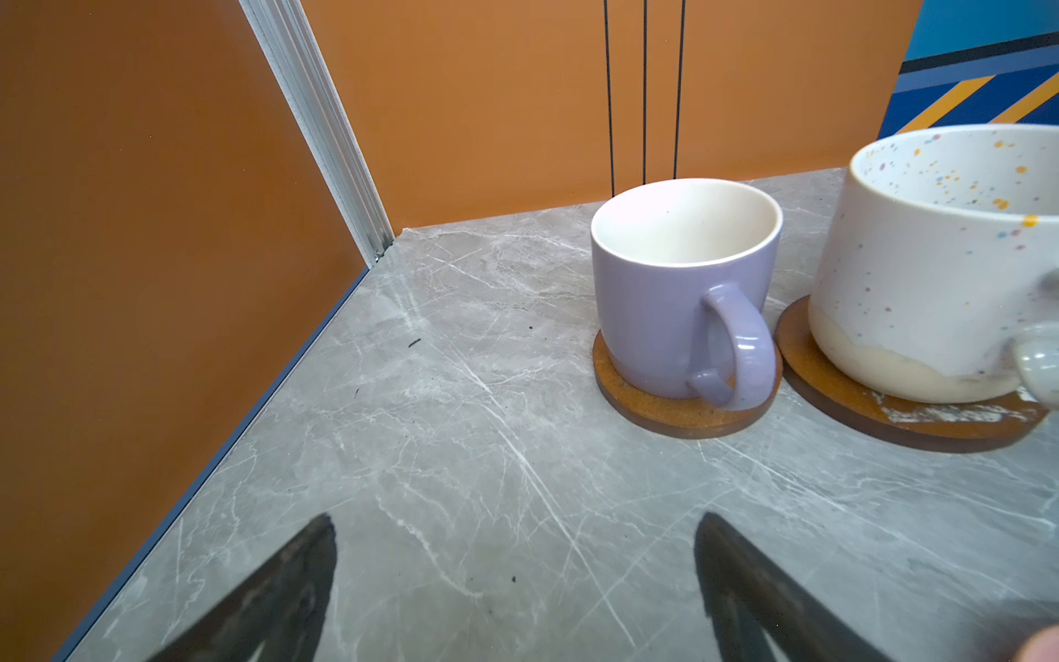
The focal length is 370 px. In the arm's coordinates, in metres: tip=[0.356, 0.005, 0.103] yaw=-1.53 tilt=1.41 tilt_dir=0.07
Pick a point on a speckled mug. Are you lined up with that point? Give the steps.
Speckled mug: pixel (935, 302)
Where the gripper would land, going straight down: (554, 658)
Error right in the image ≈ 0.166 m
Error up in the image ≈ 0.073 m
Image right, in the arm's axes = (cos(yaw), sin(yaw)) = (cos(-1.53), sin(-1.53)) = (0.041, -0.999)
Image up, in the arm's axes = (-sin(yaw), cos(yaw)) = (0.999, 0.041)
Move = error right × image right + error up × image up = 0.166 × (0.041, -0.999) + 0.073 × (0.999, 0.041) = (0.080, -0.163) m
Target = tip + move = (0.356, 0.005) + (0.080, -0.163) = (0.436, -0.158) m
Distance to move = √(0.080² + (-0.163)²) = 0.182 m
Lined up (within 0.02 m)? 0.182 ≥ 0.02, so no
